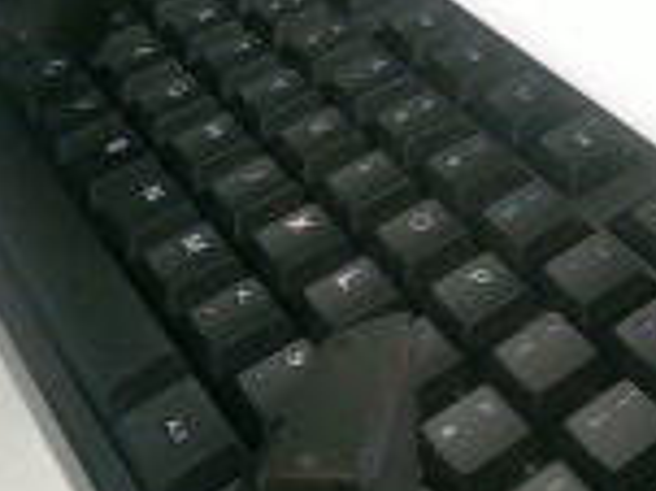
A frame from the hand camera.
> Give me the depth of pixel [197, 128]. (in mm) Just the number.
217
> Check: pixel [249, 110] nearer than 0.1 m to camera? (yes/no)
No
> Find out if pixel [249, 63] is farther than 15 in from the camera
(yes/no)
No
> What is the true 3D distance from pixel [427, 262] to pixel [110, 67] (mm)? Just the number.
103
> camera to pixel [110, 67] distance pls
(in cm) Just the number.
24.0
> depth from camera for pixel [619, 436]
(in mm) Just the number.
143
